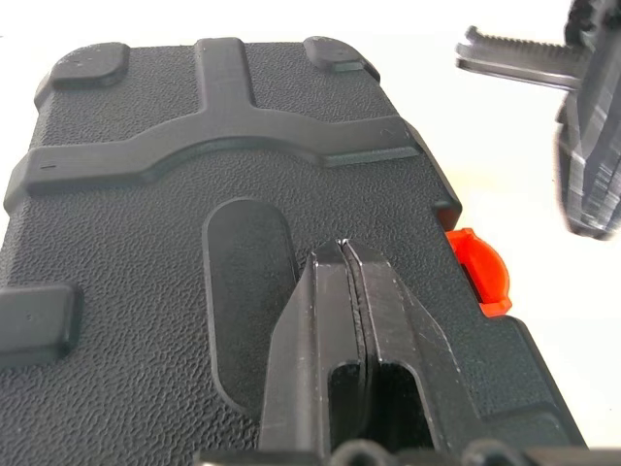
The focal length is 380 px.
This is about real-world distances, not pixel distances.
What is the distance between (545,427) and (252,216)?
88 millimetres

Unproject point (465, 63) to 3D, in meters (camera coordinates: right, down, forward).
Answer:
(0.064, -0.072, 0.156)

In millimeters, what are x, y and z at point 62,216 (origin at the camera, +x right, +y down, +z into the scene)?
(-69, -6, 104)

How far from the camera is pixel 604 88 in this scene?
94 millimetres

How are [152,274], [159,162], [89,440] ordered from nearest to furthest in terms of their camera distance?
[89,440]
[152,274]
[159,162]

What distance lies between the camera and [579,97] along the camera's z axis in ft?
0.327

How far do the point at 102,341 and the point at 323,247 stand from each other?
55mm

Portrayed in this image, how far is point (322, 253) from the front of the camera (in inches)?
3.47

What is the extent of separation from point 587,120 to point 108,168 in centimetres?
13.1

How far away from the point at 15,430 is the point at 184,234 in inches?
2.10

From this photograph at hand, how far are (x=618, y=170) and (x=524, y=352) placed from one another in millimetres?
52

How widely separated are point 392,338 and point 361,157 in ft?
0.259

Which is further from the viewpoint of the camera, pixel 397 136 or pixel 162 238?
pixel 397 136

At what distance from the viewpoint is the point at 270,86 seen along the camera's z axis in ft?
0.485

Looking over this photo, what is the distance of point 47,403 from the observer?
77 millimetres

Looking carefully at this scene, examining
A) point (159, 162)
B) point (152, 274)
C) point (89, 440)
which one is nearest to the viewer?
point (89, 440)

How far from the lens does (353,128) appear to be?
0.438 feet

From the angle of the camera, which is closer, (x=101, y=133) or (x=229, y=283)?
(x=229, y=283)

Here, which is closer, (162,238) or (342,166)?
(162,238)

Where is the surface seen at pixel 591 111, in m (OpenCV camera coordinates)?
(0.071, -0.032, 0.094)

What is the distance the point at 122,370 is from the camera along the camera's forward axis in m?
0.082

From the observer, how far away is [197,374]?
0.273ft

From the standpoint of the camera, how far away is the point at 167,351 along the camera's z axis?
0.084 m
